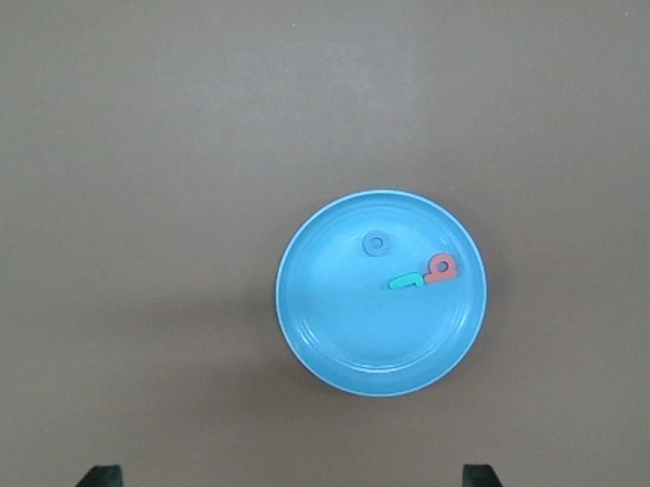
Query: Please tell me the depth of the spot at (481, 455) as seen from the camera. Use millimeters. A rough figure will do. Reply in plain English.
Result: Roughly 584 mm.
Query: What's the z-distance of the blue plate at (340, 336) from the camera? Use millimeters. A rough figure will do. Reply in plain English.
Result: Looks like 556 mm.
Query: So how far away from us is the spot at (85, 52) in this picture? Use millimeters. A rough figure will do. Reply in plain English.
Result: About 529 mm from the camera.
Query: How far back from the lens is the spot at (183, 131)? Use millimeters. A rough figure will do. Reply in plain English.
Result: 539 mm or so.
